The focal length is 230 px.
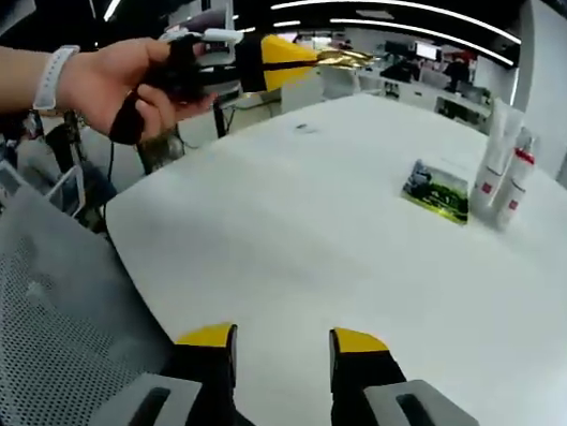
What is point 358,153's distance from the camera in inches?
16.16

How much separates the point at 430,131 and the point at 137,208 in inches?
30.30

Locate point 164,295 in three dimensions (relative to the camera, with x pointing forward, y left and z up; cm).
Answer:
(19.3, 11.9, -8.1)

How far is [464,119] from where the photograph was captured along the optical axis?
66.75 inches

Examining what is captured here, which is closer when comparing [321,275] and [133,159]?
[321,275]

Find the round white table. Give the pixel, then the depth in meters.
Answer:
[356,266], 0.215 meters

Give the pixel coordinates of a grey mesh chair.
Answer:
(30,341)

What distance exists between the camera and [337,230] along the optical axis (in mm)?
255

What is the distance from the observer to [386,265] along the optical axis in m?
0.21

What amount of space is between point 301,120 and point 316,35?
18.394 feet

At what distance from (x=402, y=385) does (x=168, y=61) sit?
25.4 cm

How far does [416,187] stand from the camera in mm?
315

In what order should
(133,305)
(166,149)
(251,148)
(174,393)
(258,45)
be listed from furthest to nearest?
(166,149), (251,148), (133,305), (258,45), (174,393)

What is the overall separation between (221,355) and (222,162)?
37.1cm

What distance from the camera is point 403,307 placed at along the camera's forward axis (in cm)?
17.4

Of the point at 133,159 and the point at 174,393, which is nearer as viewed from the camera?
the point at 174,393

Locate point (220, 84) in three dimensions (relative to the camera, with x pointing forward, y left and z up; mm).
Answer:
(171, 55, 114)

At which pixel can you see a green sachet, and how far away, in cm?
[434, 192], 30.2 cm

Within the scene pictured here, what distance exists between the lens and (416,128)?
0.57m

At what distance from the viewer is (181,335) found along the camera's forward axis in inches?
6.40

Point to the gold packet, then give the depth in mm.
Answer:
(340, 58), 158 mm
